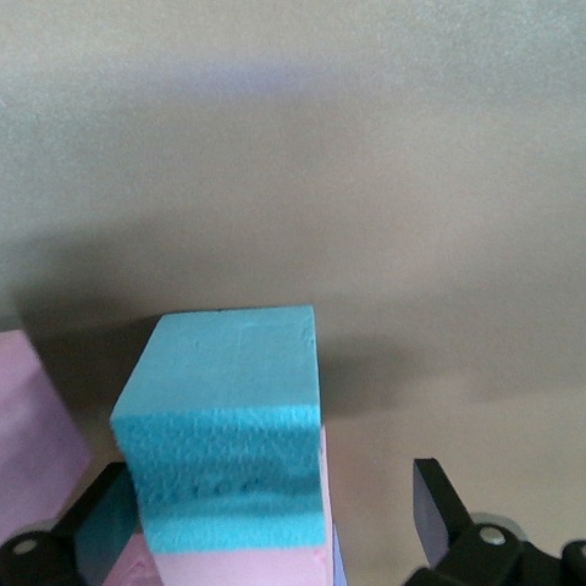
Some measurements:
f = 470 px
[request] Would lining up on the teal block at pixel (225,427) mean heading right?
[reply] nope
